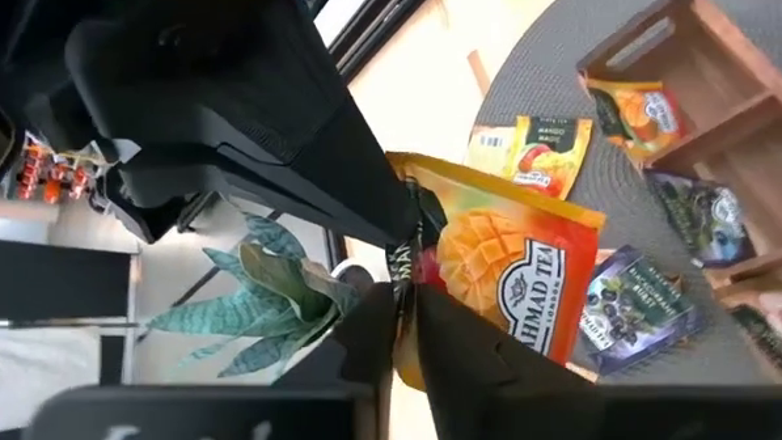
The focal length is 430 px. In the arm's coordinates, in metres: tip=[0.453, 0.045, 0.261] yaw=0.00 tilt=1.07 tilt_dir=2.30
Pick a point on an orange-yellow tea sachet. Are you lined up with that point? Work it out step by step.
Orange-yellow tea sachet: at (508, 248)
Going straight down, the gripper lands at: (704, 353)
Gap right in the image ≈ 0.017 m (measured parallel to the ground, though from here the point appears left of the landing spot)
Gap up in the image ≈ 0.016 m
Image right, in the arm's axes = (cos(yaw), sin(yaw)) = (cos(0.00), sin(0.00)) = (1.000, 0.000)
Image up, in the arm's axes = (-sin(yaw), cos(yaw)) = (0.000, 1.000)
Move = gap right × image right + gap up × image up = 0.017 × (1.000, 0.000) + 0.016 × (0.000, 1.000) = (0.017, 0.016) m
New position = tip + move = (0.453, 0.045) + (0.017, 0.016) = (0.470, 0.061) m
Distance to move = √(0.017² + 0.016²) = 0.023 m
Lined up (within 0.02 m)? 0.023 ≥ 0.02, so no
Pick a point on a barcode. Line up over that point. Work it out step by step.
Barcode: at (487, 140)
Going straight down, the gripper lands at: (704, 353)
Gap right in the image ≈ -0.118 m
Gap up in the image ≈ 0.200 m
Image right, in the arm's axes = (cos(yaw), sin(yaw)) = (cos(0.00), sin(0.00)) = (1.000, 0.000)
Image up, in the arm's axes = (-sin(yaw), cos(yaw)) = (0.000, 1.000)
Move = gap right × image right + gap up × image up = -0.118 × (1.000, 0.000) + 0.200 × (0.000, 1.000) = (-0.118, 0.200) m
New position = tip + move = (0.453, 0.045) + (-0.118, 0.200) = (0.335, 0.245) m
Distance to move = √((-0.118)² + 0.200²) = 0.232 m
Lined up before the move (within 0.02 m)? 0.232 ≥ 0.02, so no
